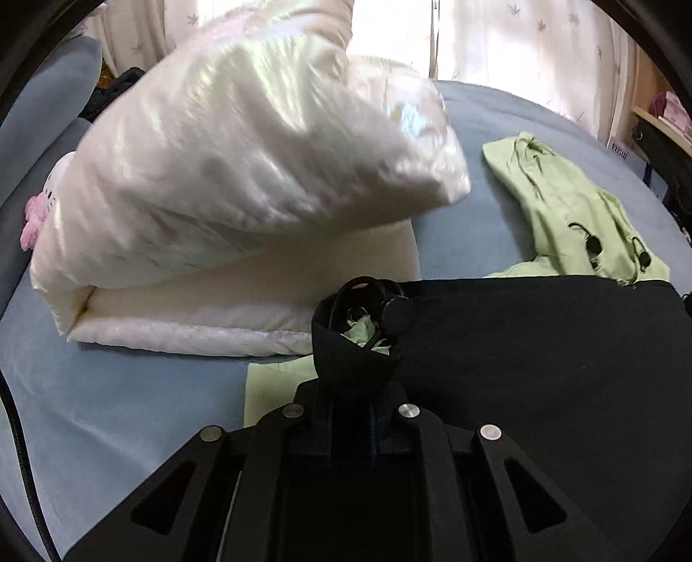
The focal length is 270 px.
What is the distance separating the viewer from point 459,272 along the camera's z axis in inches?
6.64

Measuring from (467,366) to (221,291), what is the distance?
0.419ft

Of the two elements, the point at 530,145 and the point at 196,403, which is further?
the point at 530,145

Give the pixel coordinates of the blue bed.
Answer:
(108,389)

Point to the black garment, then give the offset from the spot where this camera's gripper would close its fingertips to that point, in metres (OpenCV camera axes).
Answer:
[541, 368], offset (0.103, 0.004, -0.024)

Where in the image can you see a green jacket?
(571,216)

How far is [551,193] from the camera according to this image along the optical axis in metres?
0.190

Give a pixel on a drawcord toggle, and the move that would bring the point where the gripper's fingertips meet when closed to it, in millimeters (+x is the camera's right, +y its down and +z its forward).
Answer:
[396, 312], offset (21, -27, -27)

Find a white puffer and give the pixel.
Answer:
[242,173]

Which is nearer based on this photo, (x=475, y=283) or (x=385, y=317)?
(x=385, y=317)

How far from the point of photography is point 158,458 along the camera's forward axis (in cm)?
10.0

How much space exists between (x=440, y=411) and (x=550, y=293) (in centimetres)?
10.1

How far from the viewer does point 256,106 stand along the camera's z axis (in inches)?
2.61

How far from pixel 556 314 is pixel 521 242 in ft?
0.277

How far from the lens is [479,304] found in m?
0.126

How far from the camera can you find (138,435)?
4.22 inches

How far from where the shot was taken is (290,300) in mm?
134

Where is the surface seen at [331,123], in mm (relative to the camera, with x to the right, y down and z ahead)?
(-4, -50, 67)

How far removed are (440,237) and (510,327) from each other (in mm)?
92

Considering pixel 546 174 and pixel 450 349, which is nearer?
pixel 450 349

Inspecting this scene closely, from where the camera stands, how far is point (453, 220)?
0.650ft

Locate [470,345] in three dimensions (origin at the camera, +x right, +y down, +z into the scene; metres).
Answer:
(0.061, 0.025, 0.116)
